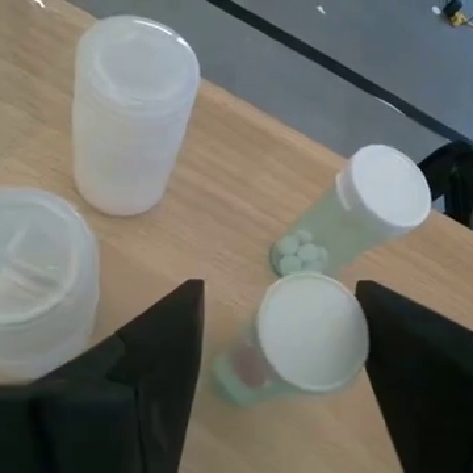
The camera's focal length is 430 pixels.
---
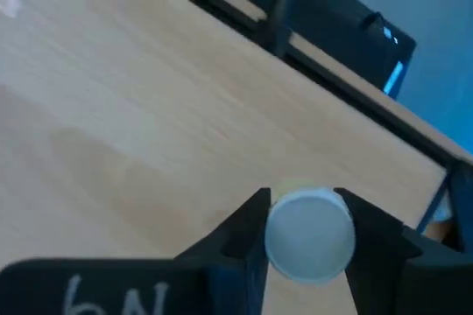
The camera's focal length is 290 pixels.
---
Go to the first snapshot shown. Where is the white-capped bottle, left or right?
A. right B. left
B. left
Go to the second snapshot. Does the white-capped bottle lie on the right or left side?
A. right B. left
A. right
